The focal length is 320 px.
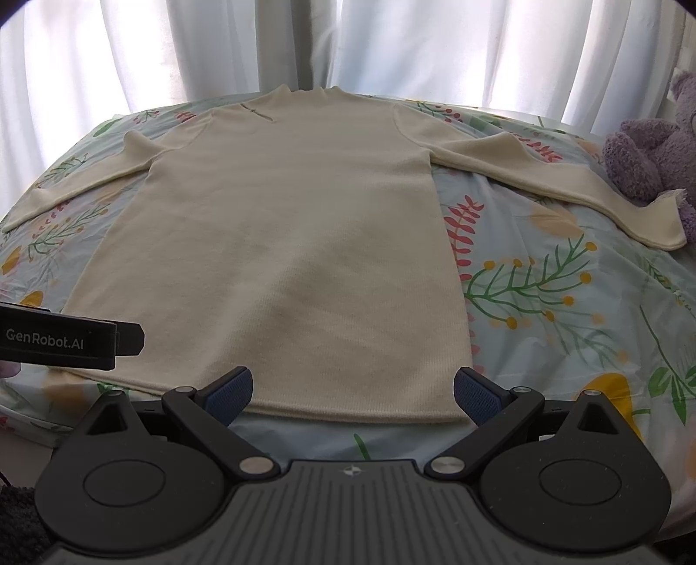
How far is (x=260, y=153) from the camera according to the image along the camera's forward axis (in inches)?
15.70

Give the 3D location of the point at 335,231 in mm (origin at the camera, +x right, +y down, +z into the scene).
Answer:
(-16, -57, 297)

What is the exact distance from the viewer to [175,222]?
31.5 cm

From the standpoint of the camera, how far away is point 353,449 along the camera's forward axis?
191mm

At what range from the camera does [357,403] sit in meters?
0.21

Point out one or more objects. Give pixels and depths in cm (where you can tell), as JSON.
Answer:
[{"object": "floral sheet", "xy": [566, 304], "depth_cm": 25.5}, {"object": "purple plush toy", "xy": [648, 157]}]

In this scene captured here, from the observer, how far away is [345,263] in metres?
0.28

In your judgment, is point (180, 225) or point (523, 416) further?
point (180, 225)

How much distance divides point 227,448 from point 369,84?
2.342ft

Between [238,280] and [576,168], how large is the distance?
49.1 cm

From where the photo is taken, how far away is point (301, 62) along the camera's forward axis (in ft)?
1.78

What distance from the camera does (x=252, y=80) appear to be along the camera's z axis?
1.881ft

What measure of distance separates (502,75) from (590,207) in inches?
15.07

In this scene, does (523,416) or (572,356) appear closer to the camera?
(523,416)

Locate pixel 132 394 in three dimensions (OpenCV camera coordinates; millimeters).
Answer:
(-164, 75, 191)

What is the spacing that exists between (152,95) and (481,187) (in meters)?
0.78

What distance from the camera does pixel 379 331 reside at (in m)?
0.24

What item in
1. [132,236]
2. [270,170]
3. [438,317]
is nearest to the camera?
[438,317]
